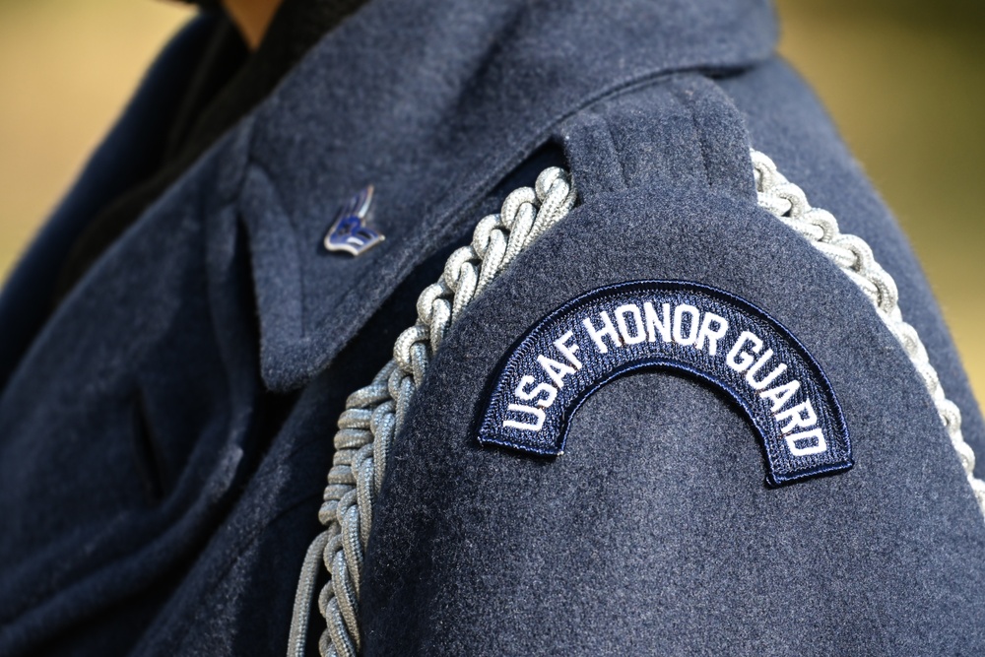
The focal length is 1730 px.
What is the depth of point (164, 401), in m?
0.580
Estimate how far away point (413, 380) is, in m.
0.481
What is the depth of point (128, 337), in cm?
60.1
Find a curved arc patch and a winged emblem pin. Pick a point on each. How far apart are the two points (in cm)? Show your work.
Curved arc patch: at (674, 346), depth ≈ 44.3 cm
Winged emblem pin: at (354, 226), depth ≈ 54.4 cm
Gap across the image ≈ 9.7 cm
Depth gap = 54.4 - 44.3 = 10.1 cm
Straight-line distance = √(gap across the image² + depth gap²) = √(9.7² + 10.1²) = 14.0 cm
